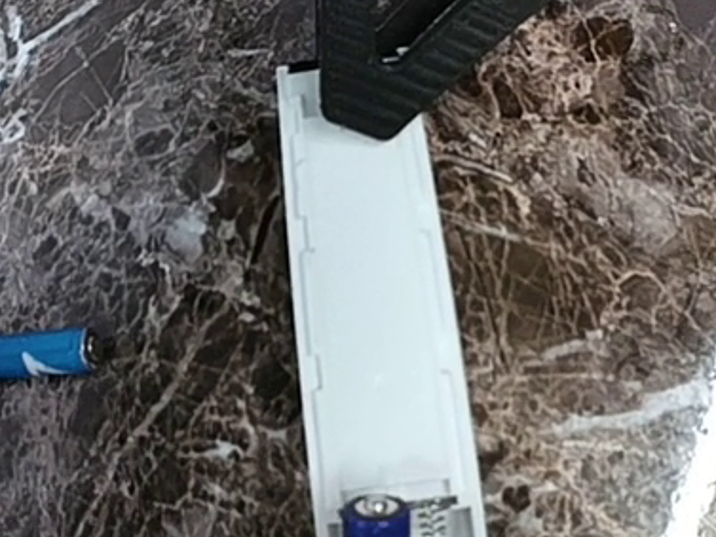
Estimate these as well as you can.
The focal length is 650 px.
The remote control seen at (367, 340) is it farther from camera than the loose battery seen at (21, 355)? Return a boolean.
false

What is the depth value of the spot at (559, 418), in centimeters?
12.9

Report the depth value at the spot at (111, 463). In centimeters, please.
13.5

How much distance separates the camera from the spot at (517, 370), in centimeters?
13.3

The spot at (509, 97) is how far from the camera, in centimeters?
15.3

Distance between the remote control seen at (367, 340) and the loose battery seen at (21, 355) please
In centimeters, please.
8.2

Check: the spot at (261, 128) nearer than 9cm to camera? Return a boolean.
false

